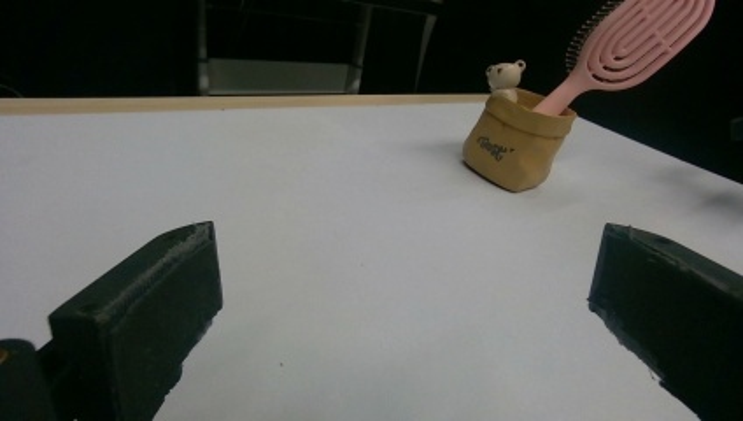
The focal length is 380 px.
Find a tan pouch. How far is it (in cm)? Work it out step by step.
Pixel: (517, 135)
Edge pixels: (478, 119), (552, 156)
Span in pixels = √((552 − 478)² + (156 − 119)²) = 83 px
True span ≈ 7.4 cm
Depth = focal length × true span / span in pixels = 380 × 7.4 / 83 = 33.9 cm
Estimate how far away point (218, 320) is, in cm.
18.0
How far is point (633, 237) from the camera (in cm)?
7.8
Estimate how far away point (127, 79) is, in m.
1.231
